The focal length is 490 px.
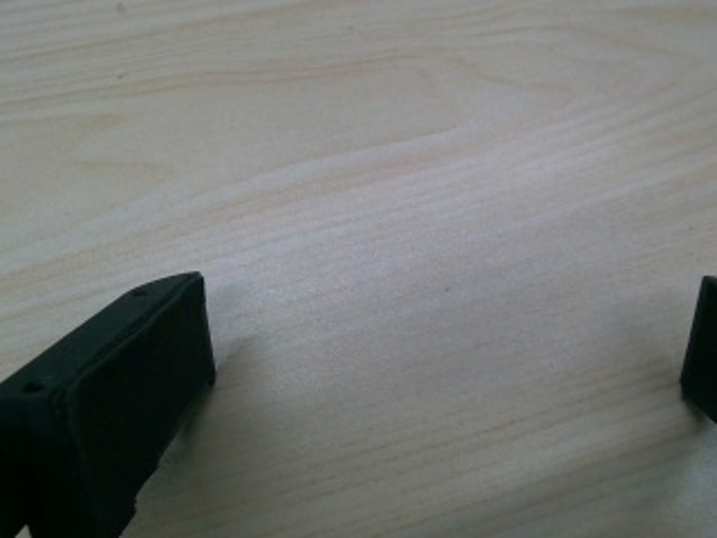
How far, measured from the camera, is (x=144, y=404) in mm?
71

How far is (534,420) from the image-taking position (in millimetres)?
90

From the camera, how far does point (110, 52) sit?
0.474 ft

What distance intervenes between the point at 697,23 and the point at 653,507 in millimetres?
134

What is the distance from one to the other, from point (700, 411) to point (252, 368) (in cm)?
8.8

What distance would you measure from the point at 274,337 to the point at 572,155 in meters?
0.083

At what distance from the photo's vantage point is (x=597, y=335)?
9.6 centimetres

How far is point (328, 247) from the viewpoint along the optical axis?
11.1 cm

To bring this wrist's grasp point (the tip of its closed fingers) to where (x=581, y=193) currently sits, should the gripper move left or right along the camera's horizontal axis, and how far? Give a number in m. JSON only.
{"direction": "right", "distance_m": 0.033}

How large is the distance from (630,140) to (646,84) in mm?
21

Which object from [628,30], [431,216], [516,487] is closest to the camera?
[516,487]

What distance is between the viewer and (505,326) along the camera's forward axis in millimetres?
99

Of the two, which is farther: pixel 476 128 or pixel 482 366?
pixel 476 128

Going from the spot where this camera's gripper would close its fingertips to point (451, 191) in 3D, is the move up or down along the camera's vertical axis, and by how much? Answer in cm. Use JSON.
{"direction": "up", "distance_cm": 2.6}

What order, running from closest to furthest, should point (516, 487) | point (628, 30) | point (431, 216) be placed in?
point (516, 487), point (431, 216), point (628, 30)

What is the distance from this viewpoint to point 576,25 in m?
0.136

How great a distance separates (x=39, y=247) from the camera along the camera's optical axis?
0.117 meters

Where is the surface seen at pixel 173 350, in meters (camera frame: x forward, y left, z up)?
(0.077, 0.028, -0.013)

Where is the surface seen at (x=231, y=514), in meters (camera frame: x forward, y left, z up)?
(0.089, 0.022, -0.044)

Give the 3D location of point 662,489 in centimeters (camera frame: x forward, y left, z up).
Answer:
(8.3, -5.5, -4.0)

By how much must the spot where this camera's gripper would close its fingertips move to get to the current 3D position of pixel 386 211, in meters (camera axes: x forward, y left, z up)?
(0.001, 0.013, 0.021)

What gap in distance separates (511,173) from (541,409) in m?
0.056

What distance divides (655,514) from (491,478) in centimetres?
2.9

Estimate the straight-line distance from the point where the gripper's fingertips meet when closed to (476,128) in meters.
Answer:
0.046

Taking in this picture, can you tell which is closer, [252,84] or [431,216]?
[431,216]

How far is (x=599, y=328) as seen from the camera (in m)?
0.097

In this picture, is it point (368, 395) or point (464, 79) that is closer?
point (368, 395)
